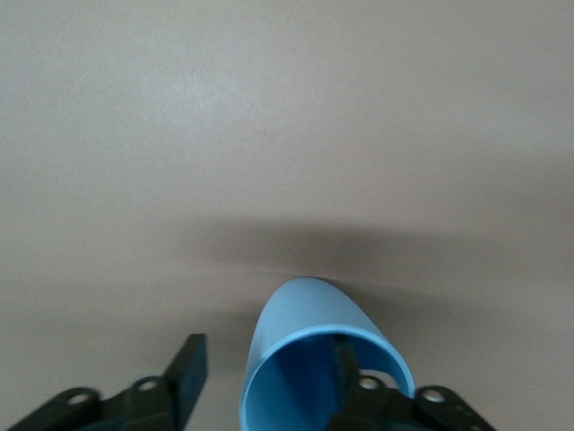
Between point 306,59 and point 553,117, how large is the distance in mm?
182

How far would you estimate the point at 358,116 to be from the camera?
9.33 inches

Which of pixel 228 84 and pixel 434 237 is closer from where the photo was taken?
pixel 228 84

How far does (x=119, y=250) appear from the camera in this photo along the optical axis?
0.241 meters

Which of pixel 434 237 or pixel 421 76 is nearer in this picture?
pixel 421 76

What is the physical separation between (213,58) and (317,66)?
0.222ft

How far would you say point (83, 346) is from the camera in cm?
25.2

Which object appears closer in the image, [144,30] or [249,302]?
[144,30]

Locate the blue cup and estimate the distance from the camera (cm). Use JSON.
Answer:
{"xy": [318, 360], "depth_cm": 23.5}

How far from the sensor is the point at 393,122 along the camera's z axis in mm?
239

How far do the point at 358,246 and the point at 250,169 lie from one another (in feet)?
0.312

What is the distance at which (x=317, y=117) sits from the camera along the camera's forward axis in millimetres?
235

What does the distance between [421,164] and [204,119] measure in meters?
0.153

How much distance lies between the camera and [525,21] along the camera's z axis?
0.764 feet

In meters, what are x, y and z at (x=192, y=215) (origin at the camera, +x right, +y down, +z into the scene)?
(-0.067, -0.002, 0.240)

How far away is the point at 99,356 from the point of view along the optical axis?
25.4 cm

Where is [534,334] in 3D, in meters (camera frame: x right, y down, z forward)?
(0.198, 0.093, 0.279)

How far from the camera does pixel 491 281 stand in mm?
267
